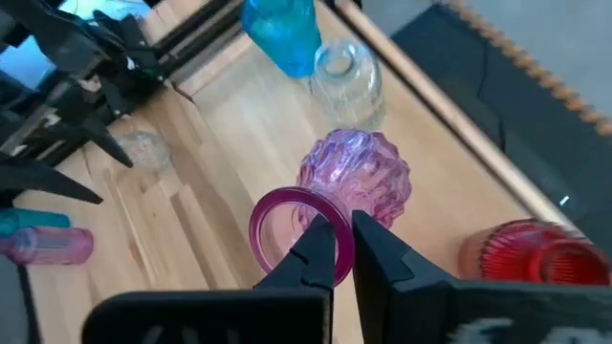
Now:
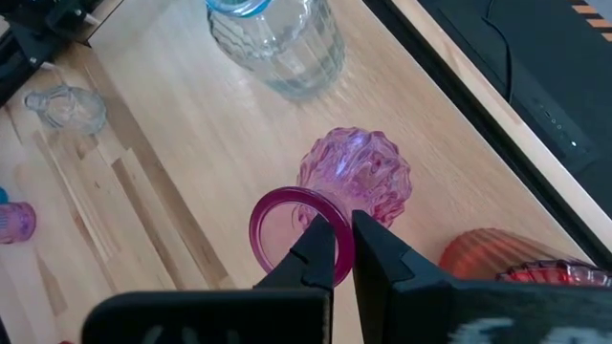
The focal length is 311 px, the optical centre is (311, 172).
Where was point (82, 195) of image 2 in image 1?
[140, 224]
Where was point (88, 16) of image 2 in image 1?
[165, 82]
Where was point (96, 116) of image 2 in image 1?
[161, 158]
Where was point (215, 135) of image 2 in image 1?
[287, 166]
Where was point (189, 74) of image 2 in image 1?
[268, 123]
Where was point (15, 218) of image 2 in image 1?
[76, 241]
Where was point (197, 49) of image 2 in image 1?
[275, 107]
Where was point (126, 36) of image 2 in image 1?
[221, 97]
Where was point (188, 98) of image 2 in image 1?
[267, 141]
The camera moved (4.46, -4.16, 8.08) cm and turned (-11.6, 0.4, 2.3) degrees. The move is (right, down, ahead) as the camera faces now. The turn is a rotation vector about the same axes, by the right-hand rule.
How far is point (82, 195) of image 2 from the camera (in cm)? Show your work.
In image 1: (140, 224)
Lens distortion: small
Corrected for the turn = (140, 224) rotated by (11.6, -0.4, -2.3) degrees = (141, 167)
Shift in x = 141 − 82 = 59 px
Pixels from centre = 141 − 311 = -170 px
Depth = (focal length × move right − pixels from centre × move ahead) / shift = (311 × 4.46 − (-170) × 8.08) / 59 = (1387.06 − (-1373.6)) / 59 = 2760.66 / 59 = 46.8 cm
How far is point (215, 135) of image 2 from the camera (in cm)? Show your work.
In image 1: (287, 166)
Lens distortion: small
Corrected for the turn = (287, 166) rotated by (11.6, -0.4, -2.3) degrees = (283, 103)
Shift in x = 283 − 215 = 68 px
Pixels from centre = 283 − 311 = -28 px
Depth = (focal length × move right − pixels from centre × move ahead) / shift = (311 × 4.46 − (-28) × 8.08) / 68 = (1387.06 − (-226.24)) / 68 = 1613.3 / 68 = 23.7 cm
